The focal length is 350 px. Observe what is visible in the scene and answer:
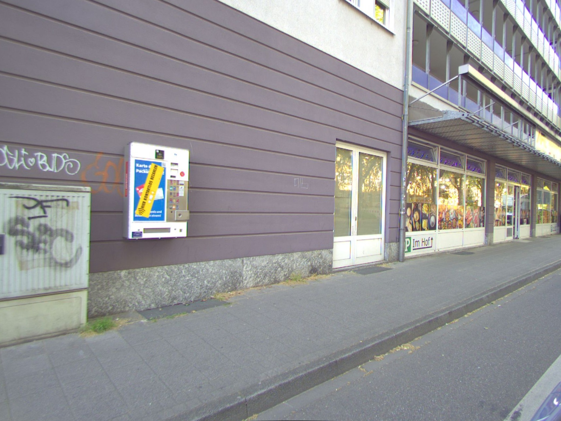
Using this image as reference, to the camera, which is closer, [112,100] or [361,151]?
[112,100]

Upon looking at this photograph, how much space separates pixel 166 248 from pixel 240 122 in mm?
1996

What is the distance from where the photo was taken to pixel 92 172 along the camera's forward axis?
382 centimetres

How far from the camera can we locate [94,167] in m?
3.84

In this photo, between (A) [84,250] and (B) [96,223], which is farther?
(B) [96,223]

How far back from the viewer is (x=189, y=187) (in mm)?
4560

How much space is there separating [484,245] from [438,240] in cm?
319

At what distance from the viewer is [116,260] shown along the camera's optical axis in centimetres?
399

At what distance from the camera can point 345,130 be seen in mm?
6655

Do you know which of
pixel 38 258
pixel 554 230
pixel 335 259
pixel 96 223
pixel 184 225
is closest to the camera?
pixel 38 258

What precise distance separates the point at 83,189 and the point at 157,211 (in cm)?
79

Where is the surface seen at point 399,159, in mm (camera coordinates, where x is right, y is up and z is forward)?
(2803, 1156, 8031)

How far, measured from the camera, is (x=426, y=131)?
8.78 meters

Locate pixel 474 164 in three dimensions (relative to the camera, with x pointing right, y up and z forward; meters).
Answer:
(7.48, 1.73, 13.11)

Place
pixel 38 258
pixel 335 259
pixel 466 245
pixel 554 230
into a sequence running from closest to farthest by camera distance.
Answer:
pixel 38 258 → pixel 335 259 → pixel 466 245 → pixel 554 230

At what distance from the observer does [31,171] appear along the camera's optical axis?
11.4 ft

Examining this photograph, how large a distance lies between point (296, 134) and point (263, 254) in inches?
78.6

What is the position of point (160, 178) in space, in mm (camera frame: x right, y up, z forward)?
(-1372, 351, 4058)

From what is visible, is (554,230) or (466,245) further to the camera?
(554,230)

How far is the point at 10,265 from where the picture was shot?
123 inches

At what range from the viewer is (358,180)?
715cm

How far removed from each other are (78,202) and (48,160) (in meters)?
0.54

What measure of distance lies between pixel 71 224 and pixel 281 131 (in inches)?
127
